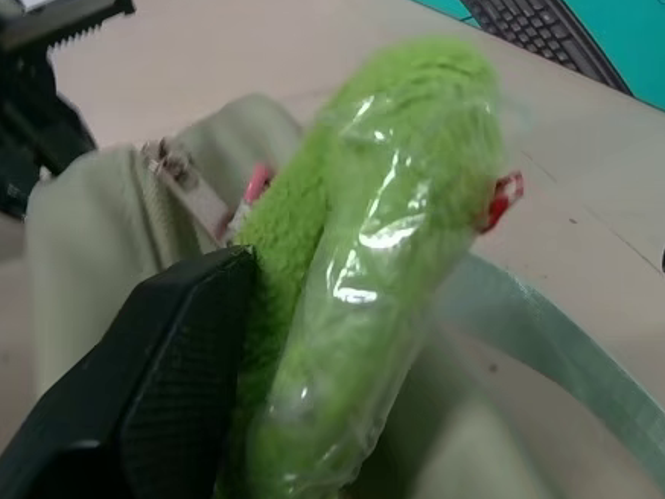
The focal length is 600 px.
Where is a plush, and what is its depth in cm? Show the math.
Location: (382, 262)
Opposite edges: (235, 475), (460, 41)
Size in the image = sqrt((460 - 235)^2 + (475 - 41)^2) = 489 px
Real size ≈ 7.2 cm
Depth = focal length * real size / size in the image = 600 * 7.2 / 489 = 8.8 cm
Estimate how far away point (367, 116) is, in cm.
9.1
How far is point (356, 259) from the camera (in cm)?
8.4
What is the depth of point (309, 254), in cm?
9.2
